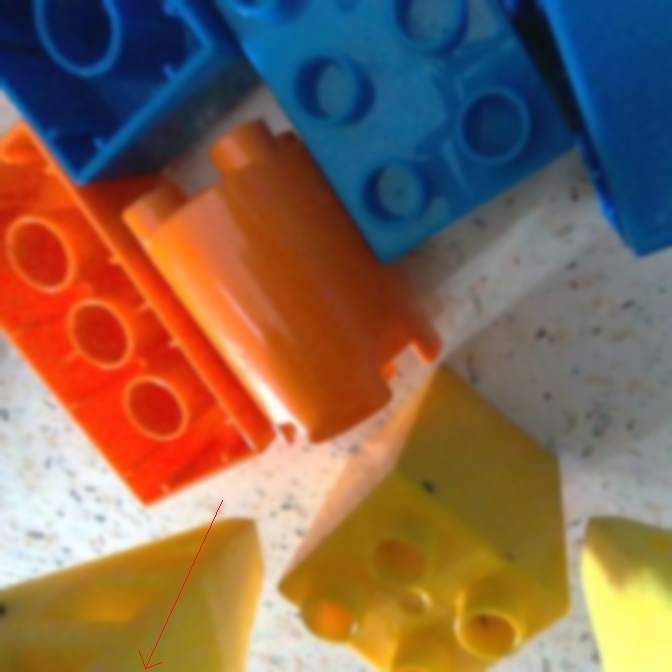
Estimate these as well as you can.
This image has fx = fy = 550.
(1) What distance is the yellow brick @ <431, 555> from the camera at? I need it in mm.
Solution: 74 mm.
